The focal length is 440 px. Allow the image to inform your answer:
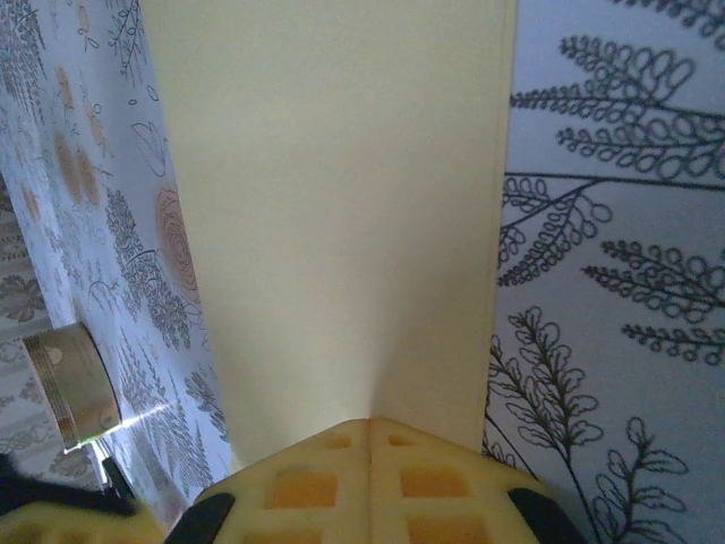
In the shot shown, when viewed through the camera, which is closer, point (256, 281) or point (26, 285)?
point (256, 281)

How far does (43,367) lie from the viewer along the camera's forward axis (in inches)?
12.58

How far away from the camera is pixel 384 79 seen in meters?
0.065

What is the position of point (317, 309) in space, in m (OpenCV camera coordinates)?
(-0.010, 0.008, 0.097)

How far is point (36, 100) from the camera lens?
0.250 m

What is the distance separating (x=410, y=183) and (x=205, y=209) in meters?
0.077

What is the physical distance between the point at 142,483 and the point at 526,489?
1.349 feet

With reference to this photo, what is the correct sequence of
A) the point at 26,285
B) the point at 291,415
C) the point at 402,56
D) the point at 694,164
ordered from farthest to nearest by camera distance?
the point at 26,285
the point at 291,415
the point at 402,56
the point at 694,164

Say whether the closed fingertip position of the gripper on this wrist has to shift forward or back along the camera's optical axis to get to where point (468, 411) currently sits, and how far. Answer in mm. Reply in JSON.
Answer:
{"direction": "back", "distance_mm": 21}

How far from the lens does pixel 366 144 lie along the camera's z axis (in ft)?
0.235

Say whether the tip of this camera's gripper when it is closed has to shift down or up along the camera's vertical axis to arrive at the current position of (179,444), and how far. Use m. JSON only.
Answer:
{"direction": "down", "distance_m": 0.056}

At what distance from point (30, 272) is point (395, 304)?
2.271 feet

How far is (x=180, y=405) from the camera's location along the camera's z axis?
0.677 ft

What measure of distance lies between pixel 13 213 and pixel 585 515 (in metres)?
0.709

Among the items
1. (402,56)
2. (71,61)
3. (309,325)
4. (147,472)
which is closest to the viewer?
(402,56)

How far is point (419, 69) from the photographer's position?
0.198 feet

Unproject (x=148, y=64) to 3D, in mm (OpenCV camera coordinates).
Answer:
(-62, -59, 125)

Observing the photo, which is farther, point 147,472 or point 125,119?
point 147,472

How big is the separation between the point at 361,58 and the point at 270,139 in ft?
0.104

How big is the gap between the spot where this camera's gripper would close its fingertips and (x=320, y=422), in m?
0.023

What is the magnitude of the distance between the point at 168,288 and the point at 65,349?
230 mm

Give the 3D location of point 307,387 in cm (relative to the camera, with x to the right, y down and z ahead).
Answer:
(-1.5, 2.9, 11.1)

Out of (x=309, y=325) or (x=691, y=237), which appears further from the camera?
(x=309, y=325)

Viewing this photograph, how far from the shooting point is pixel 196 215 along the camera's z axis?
13.0 cm

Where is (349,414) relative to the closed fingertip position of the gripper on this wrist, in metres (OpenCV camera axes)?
(-0.005, -0.003, 0.007)

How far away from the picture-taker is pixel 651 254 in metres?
0.046

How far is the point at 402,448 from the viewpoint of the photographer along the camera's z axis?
0.249ft
